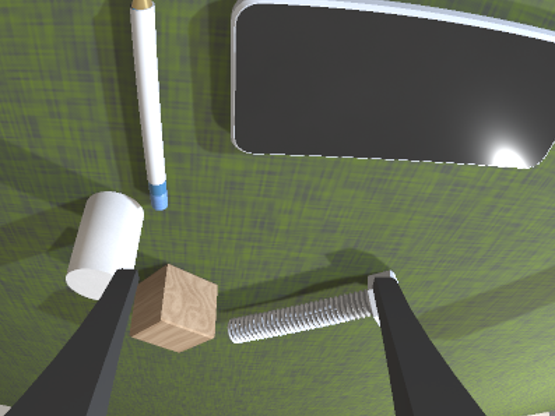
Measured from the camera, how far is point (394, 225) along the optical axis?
260 millimetres

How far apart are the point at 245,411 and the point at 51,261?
0.428m

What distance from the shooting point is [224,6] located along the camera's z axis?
0.152 m

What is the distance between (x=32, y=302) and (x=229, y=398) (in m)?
0.309

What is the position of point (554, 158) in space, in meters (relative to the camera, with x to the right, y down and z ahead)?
(0.151, -0.027, 0.216)

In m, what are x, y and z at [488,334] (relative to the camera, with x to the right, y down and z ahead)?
(0.211, 0.126, 0.410)

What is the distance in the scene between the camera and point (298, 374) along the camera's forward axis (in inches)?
18.63

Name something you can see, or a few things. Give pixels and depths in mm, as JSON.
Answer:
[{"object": "cylinder", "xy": [104, 242], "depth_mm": 211}, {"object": "phone", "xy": [397, 81], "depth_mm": 171}, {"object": "cube", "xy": [174, 309], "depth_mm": 271}, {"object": "bolt", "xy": [306, 314], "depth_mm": 308}, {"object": "pen", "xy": [148, 92], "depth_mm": 171}]

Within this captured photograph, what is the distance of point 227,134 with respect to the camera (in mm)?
202

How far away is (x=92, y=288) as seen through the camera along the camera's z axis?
21.5cm

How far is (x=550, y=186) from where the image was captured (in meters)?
0.234

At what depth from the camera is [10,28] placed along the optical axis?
15.0 cm

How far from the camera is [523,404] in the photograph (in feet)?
2.406
